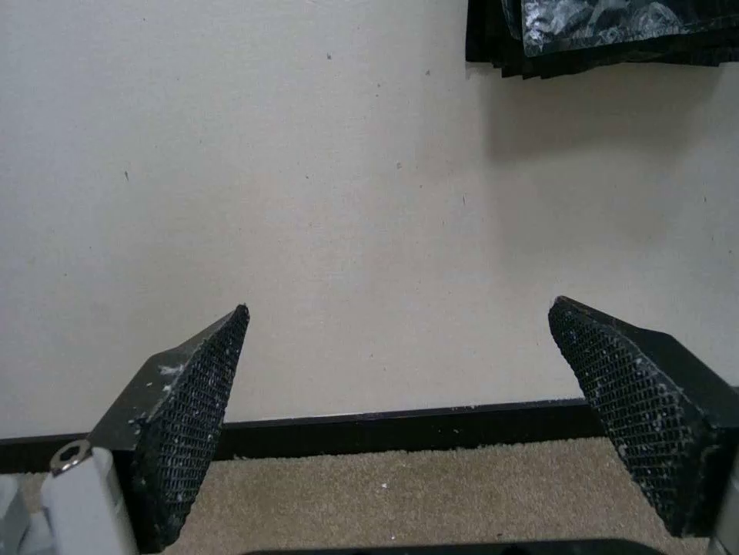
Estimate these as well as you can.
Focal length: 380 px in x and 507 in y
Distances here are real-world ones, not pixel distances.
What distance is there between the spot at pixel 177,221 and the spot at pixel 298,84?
Around 19.3 cm.

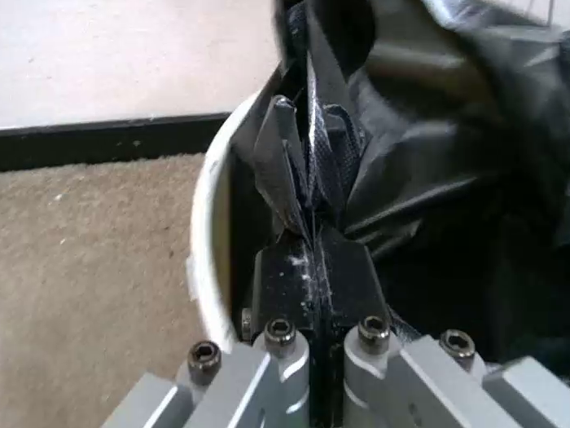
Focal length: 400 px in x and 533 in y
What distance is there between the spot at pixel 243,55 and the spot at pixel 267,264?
Around 45.1 cm.

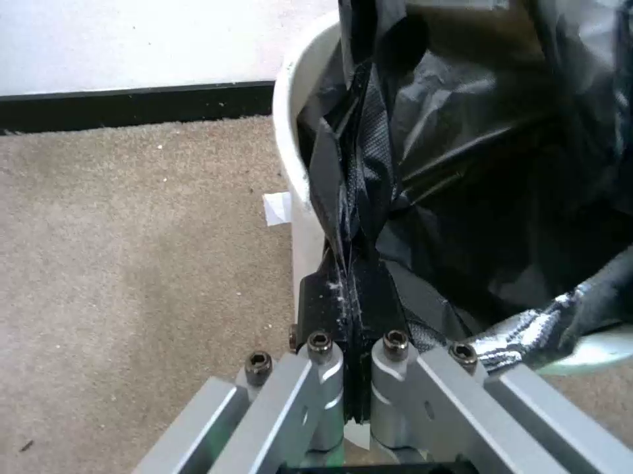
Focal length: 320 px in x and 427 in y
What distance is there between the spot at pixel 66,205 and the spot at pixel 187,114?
Around 21.0 cm.

